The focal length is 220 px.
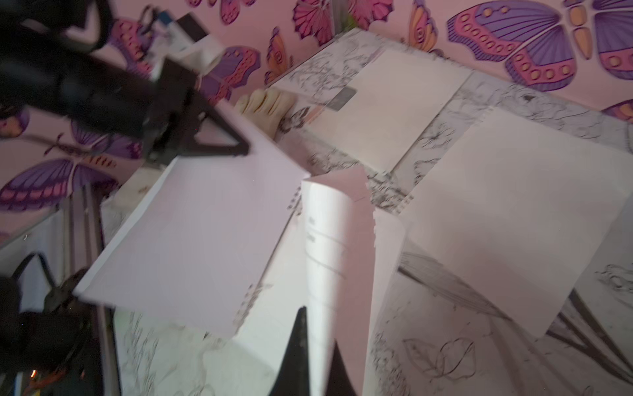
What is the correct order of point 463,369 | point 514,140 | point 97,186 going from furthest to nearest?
point 97,186, point 514,140, point 463,369

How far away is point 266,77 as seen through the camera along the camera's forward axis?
0.600 m

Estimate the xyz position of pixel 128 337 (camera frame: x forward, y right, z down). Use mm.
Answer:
(301, -247, 181)

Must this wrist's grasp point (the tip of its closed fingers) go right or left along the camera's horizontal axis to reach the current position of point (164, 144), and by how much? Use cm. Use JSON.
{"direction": "left", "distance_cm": 13.6}

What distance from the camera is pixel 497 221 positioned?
0.272 m

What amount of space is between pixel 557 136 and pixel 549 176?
0.236 feet

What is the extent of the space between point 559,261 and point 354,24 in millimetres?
639

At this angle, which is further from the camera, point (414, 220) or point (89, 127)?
point (414, 220)

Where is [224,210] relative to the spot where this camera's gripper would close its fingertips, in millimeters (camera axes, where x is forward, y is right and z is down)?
(161, -100, -33)

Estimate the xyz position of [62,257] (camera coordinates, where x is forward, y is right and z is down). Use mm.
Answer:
(395, -443, 105)

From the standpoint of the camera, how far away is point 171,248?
0.227 m

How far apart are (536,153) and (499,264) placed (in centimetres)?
16.7

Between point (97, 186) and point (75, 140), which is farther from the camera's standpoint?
point (97, 186)

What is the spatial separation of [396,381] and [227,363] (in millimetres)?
187

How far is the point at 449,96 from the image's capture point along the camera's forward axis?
0.387 metres

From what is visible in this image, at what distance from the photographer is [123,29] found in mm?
390

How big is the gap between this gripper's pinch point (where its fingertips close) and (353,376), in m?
0.041

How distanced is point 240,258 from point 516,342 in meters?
0.299

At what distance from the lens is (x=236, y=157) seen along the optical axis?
0.855 ft

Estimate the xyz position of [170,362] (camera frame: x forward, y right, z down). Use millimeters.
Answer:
(274, -173, 193)

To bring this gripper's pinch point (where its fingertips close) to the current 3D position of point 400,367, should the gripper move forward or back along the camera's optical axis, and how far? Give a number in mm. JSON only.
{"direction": "forward", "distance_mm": 130}

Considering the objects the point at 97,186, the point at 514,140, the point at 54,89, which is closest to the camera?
the point at 54,89

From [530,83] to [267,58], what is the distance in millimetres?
546

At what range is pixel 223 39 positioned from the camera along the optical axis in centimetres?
48.9

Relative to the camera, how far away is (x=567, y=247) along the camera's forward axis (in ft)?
0.802

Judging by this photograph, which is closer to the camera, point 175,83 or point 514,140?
point 175,83

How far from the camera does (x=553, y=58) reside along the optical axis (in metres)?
0.341
